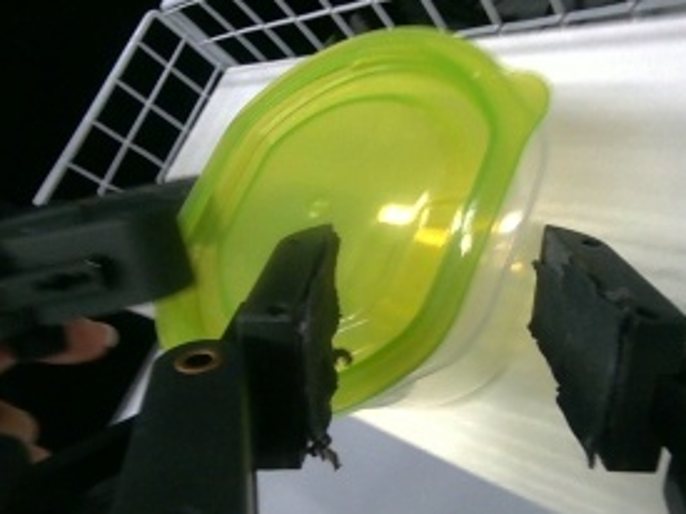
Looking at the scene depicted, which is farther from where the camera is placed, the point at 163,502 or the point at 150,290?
the point at 150,290

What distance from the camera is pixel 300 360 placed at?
0.079m

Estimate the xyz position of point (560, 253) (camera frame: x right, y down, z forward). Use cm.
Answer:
(4.0, -0.1, 9.6)

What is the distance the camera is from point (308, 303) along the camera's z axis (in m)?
0.082

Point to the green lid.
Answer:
[355, 193]

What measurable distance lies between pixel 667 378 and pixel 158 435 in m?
0.067

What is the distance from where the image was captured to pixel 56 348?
197mm

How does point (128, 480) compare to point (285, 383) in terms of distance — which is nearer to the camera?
point (128, 480)

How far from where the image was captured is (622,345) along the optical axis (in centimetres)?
7.4

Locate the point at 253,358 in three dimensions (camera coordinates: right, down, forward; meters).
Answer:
(-0.013, 0.014, 0.079)

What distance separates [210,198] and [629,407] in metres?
0.163

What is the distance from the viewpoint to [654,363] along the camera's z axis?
0.073 metres

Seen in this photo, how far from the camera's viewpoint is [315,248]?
0.327 ft

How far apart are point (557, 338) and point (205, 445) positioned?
2.63 inches

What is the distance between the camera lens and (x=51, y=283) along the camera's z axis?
0.446 feet

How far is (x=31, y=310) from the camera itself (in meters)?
0.139

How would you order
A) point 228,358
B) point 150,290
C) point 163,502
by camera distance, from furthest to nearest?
point 150,290 > point 228,358 > point 163,502
